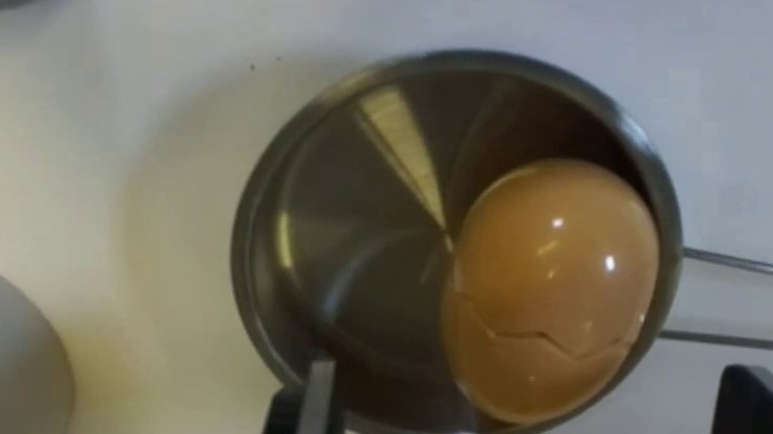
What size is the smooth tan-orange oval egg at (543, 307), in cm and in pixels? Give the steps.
Physical size ≈ 5.7 cm
Opposite edges: (516, 422), (580, 161)
Size in the image = √((580 - 516)² + (422 - 161)²) = 269 px
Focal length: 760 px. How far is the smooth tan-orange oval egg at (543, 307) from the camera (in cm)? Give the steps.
Depth = focal length · physical size / size in the image = 760 · 5.7 / 269 = 16.1 cm
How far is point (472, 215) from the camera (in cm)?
16.2
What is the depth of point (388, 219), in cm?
18.1
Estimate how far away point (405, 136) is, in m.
0.170
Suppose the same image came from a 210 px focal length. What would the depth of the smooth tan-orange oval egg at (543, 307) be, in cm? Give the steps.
Depth = focal length · physical size / size in the image = 210 · 5.7 / 269 = 4.4 cm
